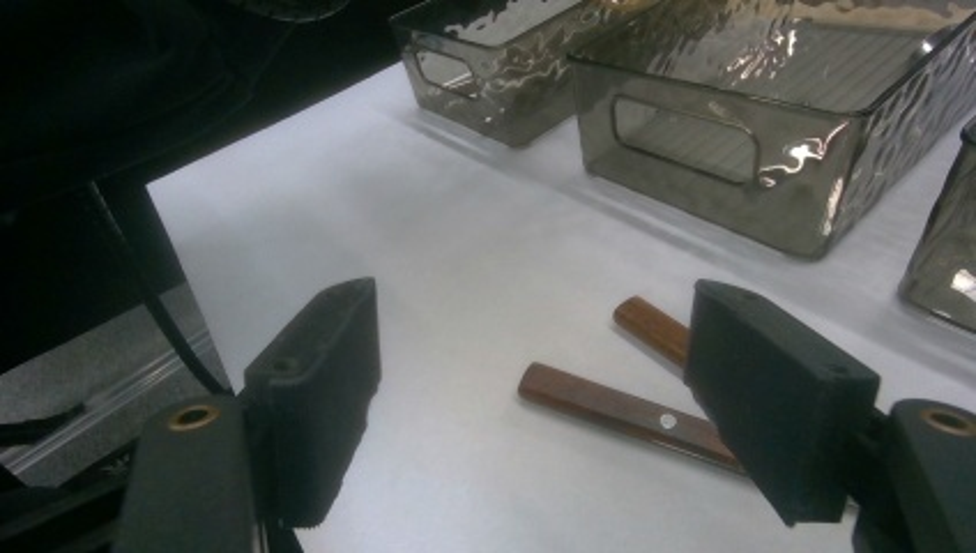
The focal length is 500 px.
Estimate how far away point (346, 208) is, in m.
0.36
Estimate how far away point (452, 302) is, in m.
0.27
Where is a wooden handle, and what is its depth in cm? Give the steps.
Position in the image: (659, 425)
Endpoints: (628, 435), (640, 400)
Size in the image = √((640 − 628)² + (435 − 400)²) = 37 px
True size ≈ 1.4 cm
Distance = focal length × true size ÷ size in the image = 500 × 1.4 ÷ 37 = 18.9 cm
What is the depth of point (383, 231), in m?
0.33
